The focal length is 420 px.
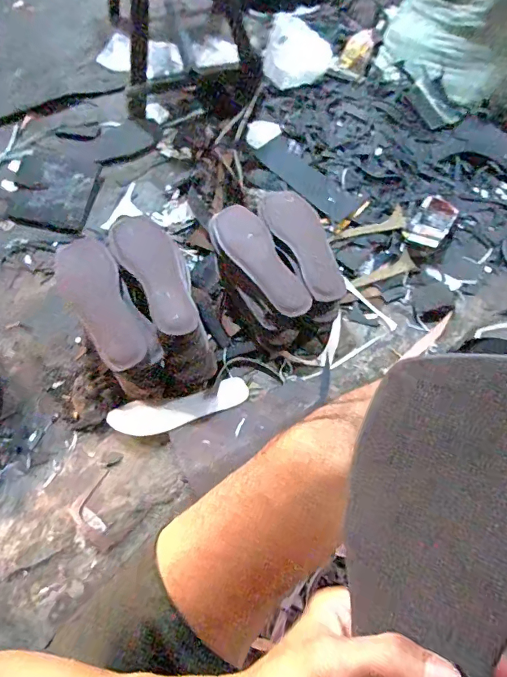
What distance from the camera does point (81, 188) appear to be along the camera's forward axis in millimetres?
905

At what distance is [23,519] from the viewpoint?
0.610 meters

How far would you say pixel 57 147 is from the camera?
96.7 centimetres

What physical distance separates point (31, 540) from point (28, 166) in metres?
0.767

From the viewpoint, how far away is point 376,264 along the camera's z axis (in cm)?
82.1

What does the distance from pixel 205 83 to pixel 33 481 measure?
897 millimetres

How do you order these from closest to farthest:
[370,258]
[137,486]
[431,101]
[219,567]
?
[219,567], [137,486], [370,258], [431,101]

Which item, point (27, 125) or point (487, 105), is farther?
point (27, 125)

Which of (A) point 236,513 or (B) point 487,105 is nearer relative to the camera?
(A) point 236,513

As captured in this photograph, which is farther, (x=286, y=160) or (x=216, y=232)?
(x=286, y=160)

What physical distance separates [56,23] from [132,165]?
0.570 m

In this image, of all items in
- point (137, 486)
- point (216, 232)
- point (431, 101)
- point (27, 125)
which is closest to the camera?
point (137, 486)

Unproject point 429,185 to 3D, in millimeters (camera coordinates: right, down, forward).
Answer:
(352, -306, 847)

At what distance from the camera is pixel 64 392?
736mm

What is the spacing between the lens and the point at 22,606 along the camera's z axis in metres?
0.555

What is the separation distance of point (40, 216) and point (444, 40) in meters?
0.950

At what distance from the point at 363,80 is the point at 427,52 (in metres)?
0.156

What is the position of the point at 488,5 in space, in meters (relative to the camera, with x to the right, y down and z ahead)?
(0.470, -0.665, 0.850)

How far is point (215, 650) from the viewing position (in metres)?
0.289

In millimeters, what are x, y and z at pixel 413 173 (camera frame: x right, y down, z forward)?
(323, -333, 855)

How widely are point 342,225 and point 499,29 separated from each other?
50.4 cm

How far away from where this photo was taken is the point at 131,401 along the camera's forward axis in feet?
2.339

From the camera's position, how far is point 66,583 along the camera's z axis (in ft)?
1.863
